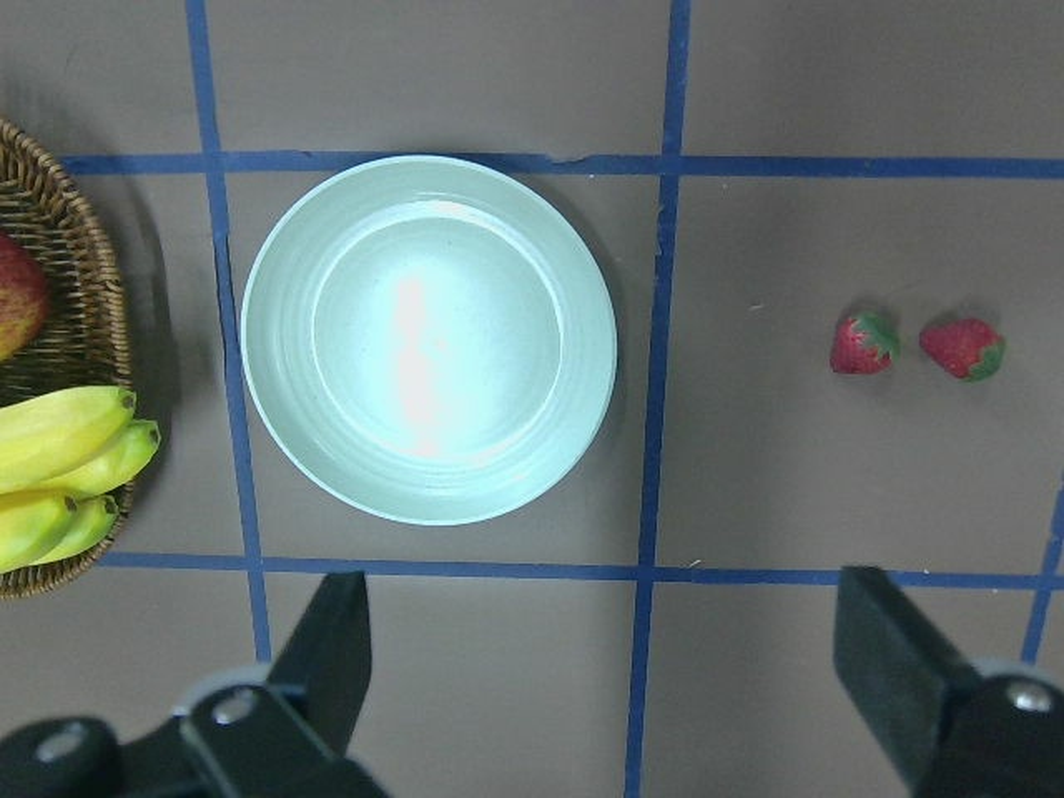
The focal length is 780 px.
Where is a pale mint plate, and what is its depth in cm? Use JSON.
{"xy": [429, 333], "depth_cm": 42.2}
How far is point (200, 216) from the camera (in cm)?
41.5
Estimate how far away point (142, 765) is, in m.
0.096
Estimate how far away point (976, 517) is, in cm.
45.0
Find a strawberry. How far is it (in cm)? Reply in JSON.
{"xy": [966, 348], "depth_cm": 39.2}
